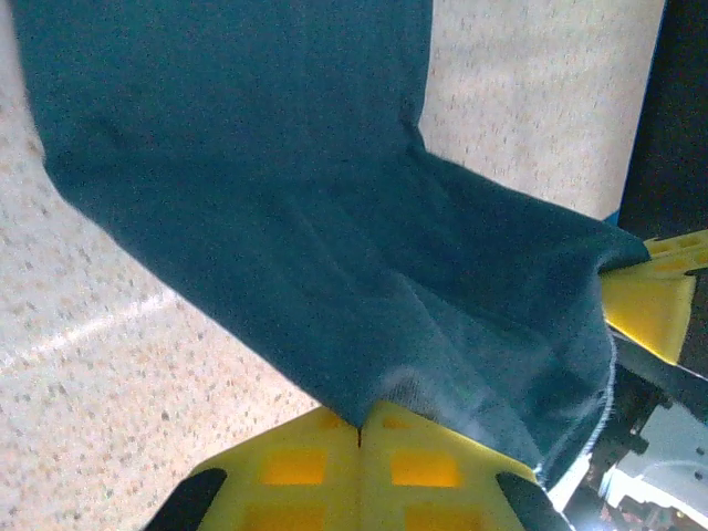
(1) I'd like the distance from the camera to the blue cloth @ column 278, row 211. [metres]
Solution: Somewhere near 0.202 m.
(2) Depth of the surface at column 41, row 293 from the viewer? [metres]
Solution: 0.177 m.
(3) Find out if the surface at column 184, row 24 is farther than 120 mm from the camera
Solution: yes
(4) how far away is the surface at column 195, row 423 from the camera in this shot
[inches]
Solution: Maybe 9.8 in.
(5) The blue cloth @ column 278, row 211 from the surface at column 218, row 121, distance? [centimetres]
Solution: roughly 4.9 cm
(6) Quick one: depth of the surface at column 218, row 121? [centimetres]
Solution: It's about 19.7 cm away.
